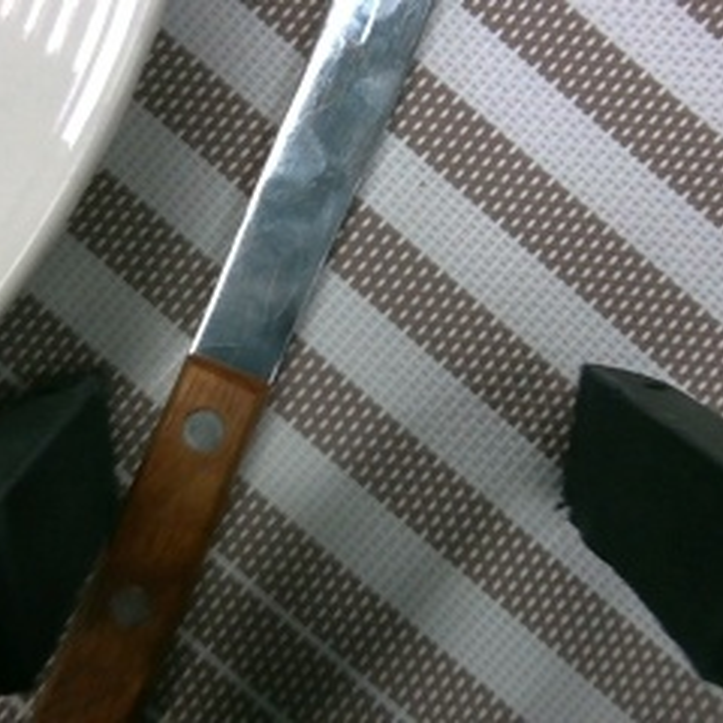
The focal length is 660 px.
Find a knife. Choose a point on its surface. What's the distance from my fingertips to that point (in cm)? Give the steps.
Where the fingertips would meet: at (345, 405), depth ≈ 11.4 cm
Knife: at (131, 610), depth ≈ 11.0 cm
Ahead = object depth - fingertip depth = 11.0 - 11.4 = -0.4 cm
Right of the fingertips ≈ -3.6 cm
Down from the fingertips ≈ 3.4 cm
Straight-line distance = √(ahead² + right² + down²) = √((-0.4)² + (-3.6)² + 3.4²) = 5.0 cm
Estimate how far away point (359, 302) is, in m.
0.11
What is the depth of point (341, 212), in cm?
11.3
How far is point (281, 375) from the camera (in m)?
0.12
